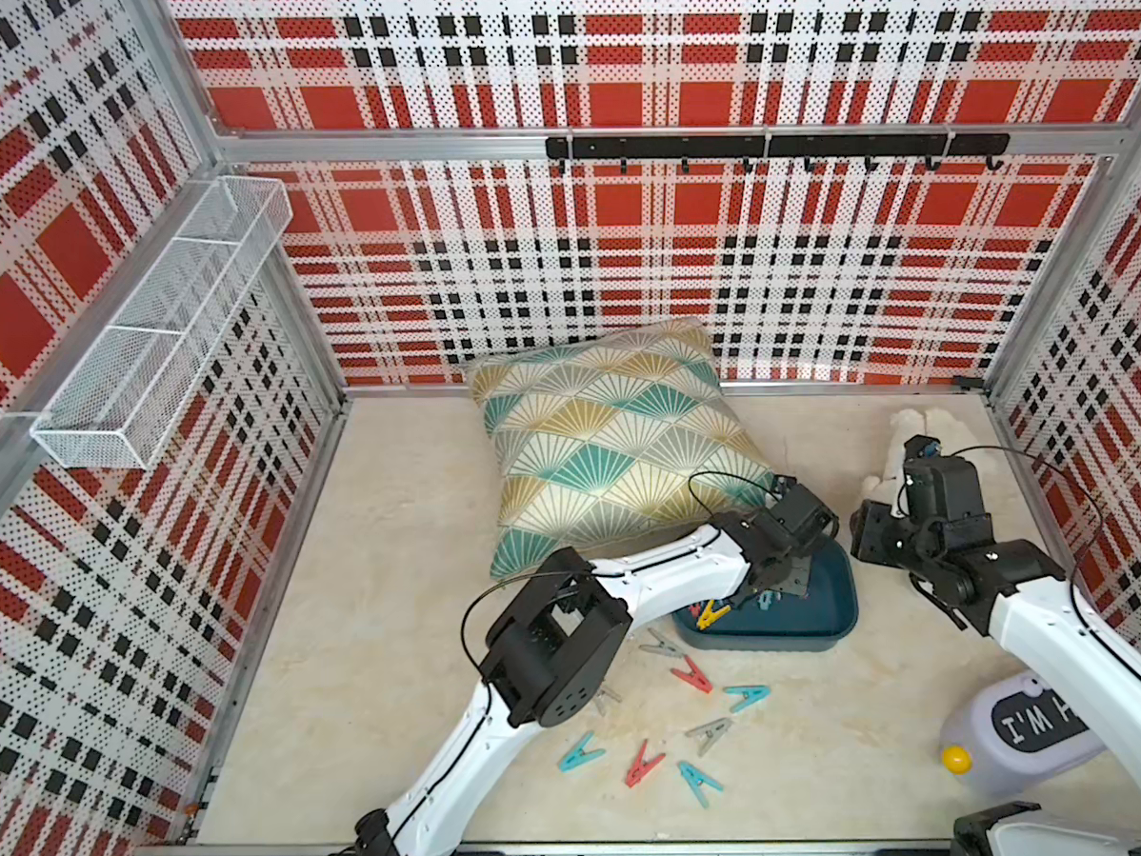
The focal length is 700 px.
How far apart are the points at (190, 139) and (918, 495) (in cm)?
97.2
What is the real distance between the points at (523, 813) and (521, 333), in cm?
75.5
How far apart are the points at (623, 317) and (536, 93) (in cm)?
39.8
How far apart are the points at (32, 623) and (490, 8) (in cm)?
79.9
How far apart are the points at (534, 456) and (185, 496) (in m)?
0.44
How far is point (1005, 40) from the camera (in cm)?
83.9
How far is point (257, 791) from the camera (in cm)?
83.3
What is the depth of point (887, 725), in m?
0.87
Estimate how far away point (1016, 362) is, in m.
1.20
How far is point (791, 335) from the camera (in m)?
1.23
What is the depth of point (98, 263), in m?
0.75
